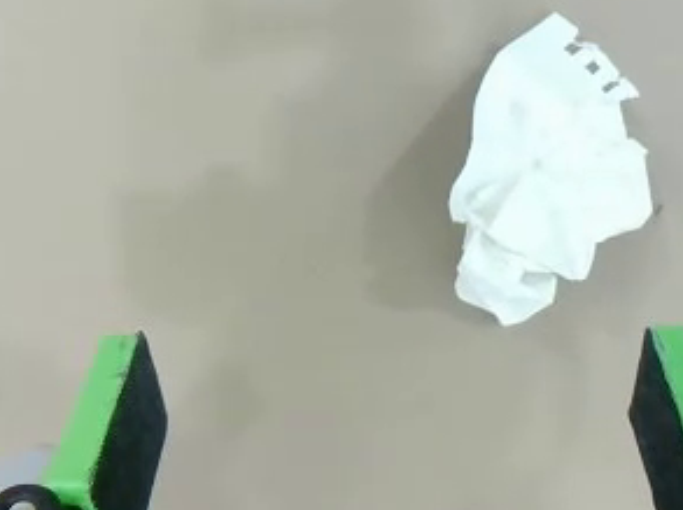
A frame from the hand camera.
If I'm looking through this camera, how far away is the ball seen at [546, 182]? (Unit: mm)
approx. 228 millimeters
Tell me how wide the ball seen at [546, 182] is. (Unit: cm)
approx. 6.5 centimeters
